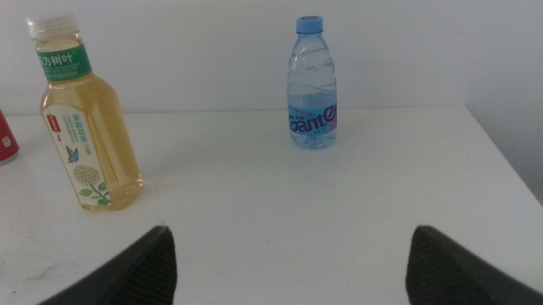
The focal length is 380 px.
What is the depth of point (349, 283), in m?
0.32
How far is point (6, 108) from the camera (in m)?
0.71
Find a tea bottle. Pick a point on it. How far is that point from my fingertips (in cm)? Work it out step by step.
Where the fingertips would meet: at (292, 254), depth ≈ 11.9 cm
Tea bottle: at (85, 127), depth ≈ 36.9 cm
Ahead = object depth - fingertip depth = 36.9 - 11.9 = 25.0 cm
Right of the fingertips ≈ -18.5 cm
Down from the fingertips ≈ -5.5 cm
Straight-line distance = √(ahead² + right² + down²) = √(25.0² + (-18.5)² + (-5.5)²) = 31.6 cm
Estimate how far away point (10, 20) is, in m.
0.62
